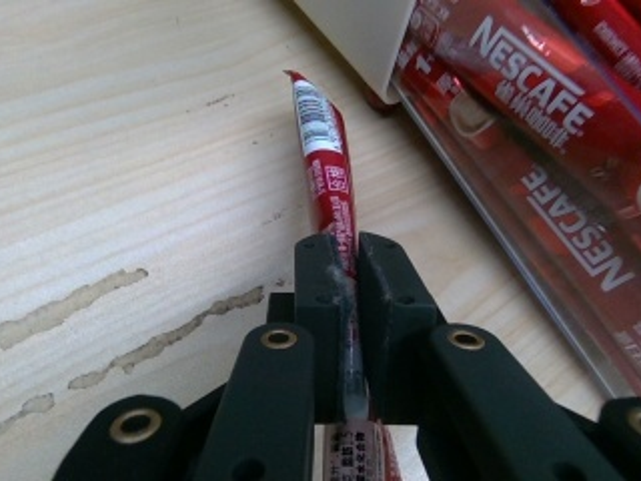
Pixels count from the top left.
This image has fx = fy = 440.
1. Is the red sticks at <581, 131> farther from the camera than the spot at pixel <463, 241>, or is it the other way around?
spot at pixel <463, 241>
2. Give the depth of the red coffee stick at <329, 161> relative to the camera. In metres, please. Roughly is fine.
0.13
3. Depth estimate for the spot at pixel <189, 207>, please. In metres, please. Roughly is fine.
0.15
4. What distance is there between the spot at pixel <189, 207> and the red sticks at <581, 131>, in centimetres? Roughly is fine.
12
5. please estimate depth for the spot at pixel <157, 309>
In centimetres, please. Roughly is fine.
13
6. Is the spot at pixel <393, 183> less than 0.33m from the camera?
Yes
